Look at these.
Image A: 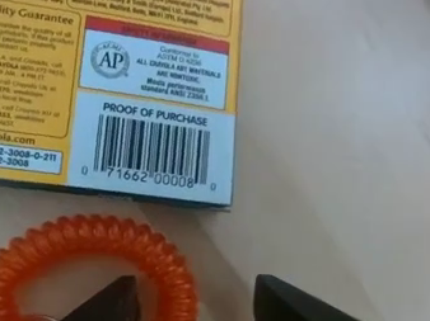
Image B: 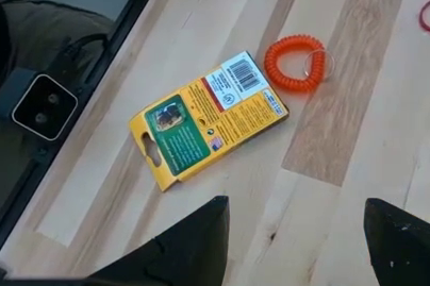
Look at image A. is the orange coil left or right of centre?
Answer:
left
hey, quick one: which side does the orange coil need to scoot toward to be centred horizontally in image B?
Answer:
left
